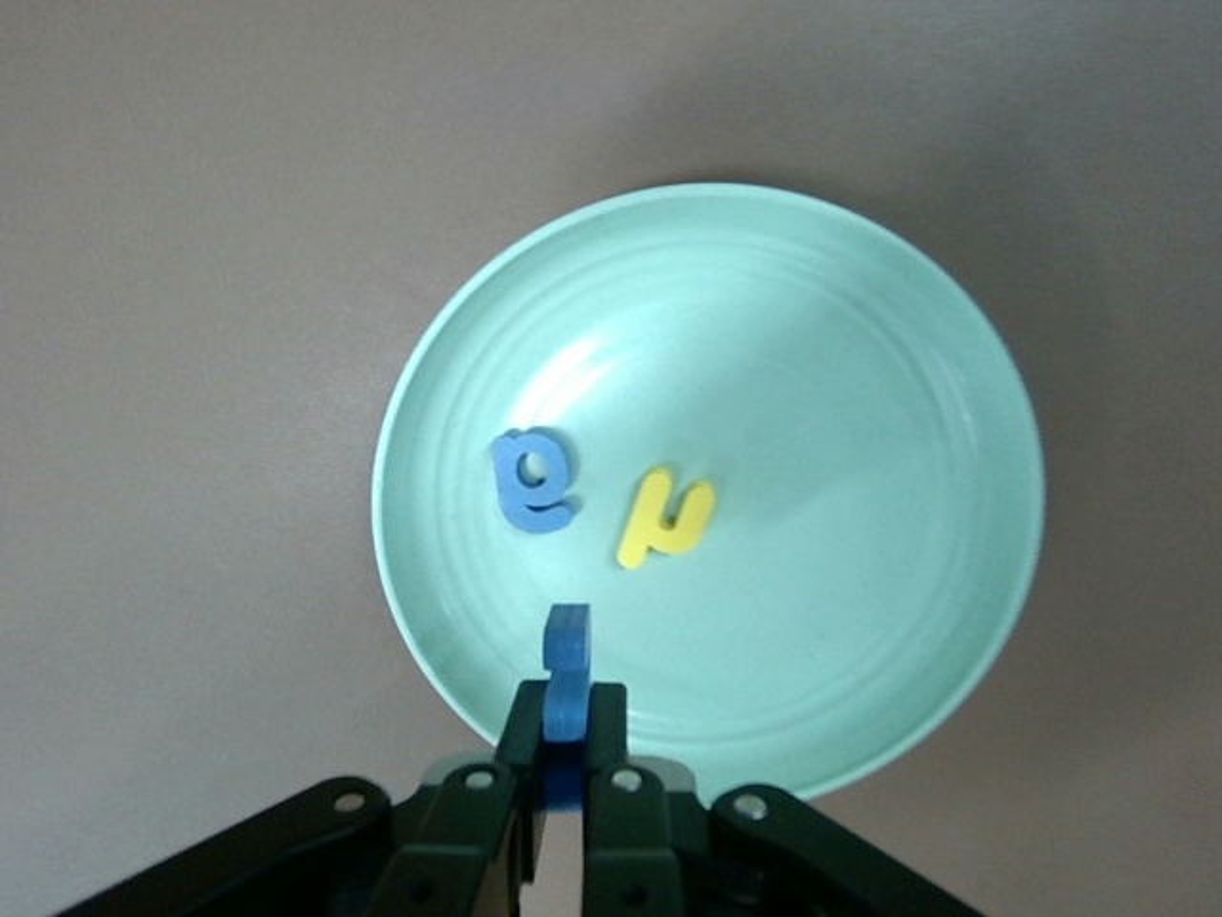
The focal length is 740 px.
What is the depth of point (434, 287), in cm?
23.2
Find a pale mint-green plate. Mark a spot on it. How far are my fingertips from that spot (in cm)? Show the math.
Where the fingertips would meet: at (570, 746), depth ≈ 16.4 cm
Pale mint-green plate: at (749, 339), depth ≈ 22.7 cm
Ahead = object depth − fingertip depth = 22.7 − 16.4 = 6.3 cm
Right of the fingertips ≈ 5.1 cm
Down from the fingertips ≈ -10.1 cm
Distance = √(ahead² + right² + down²) = √(6.3² + 5.1² + (-10.1)²) = 13.0 cm
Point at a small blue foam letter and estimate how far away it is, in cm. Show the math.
Pixel: (527, 459)
Edge pixels: (527, 430), (538, 531)
Size in the image = √((538 − 527)² + (531 − 430)²) = 102 px
Real size ≈ 3.3 cm
Distance from the camera = focal length × real size ÷ size in the image = 740 × 3.3 ÷ 102 = 23.9 cm
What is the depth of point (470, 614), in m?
0.25
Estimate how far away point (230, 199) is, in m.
0.23
